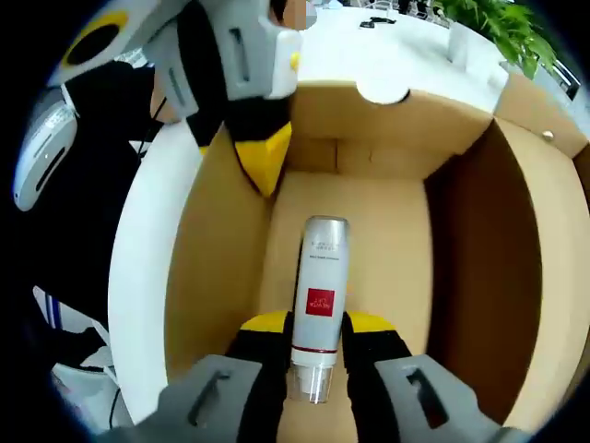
What's the depth of the box in this frame? No need to be exact. Answer: The box is at a depth of 11 centimeters.
